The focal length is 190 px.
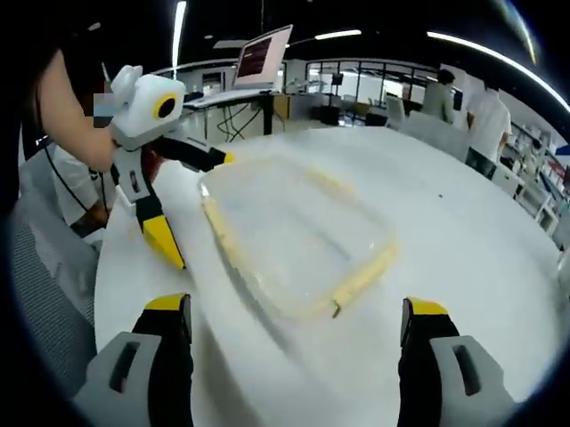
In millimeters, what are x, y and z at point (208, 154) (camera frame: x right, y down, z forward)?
(-102, -76, 208)

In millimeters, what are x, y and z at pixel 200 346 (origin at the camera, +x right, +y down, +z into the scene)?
(-74, 106, 113)

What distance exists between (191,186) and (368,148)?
489mm

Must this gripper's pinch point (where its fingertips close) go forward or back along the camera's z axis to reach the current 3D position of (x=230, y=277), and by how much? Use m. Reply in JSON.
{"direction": "forward", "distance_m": 0.042}

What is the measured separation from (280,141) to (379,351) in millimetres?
526

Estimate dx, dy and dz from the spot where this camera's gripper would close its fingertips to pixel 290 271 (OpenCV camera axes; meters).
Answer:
(-0.012, -0.001, 0.052)

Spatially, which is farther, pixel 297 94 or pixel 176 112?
pixel 297 94

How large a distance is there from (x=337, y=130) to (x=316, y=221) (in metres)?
0.593

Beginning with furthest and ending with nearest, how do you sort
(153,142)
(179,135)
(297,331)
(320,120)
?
(320,120)
(179,135)
(153,142)
(297,331)

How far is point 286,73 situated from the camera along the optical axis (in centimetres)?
460.8

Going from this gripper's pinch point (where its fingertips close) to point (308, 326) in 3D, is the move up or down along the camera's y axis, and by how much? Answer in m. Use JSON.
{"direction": "down", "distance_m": 0.035}

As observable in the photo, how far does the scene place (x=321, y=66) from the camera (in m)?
4.276

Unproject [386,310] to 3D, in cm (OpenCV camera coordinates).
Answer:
(8.8, 8.7, 14.3)

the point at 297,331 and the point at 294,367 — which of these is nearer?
the point at 294,367

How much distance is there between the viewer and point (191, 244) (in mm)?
201

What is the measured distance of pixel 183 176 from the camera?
34.1cm

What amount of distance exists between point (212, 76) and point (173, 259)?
5.551 metres

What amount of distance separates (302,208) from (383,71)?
5359 mm

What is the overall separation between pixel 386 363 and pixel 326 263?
117 millimetres

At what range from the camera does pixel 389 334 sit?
12.4 centimetres

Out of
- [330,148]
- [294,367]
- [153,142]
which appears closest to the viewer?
[294,367]

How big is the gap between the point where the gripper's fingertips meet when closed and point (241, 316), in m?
0.062

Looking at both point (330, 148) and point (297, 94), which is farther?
point (297, 94)

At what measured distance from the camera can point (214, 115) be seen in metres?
0.770

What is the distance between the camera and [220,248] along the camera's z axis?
7.81 inches

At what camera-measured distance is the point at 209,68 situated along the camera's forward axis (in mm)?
3543

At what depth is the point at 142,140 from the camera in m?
0.129
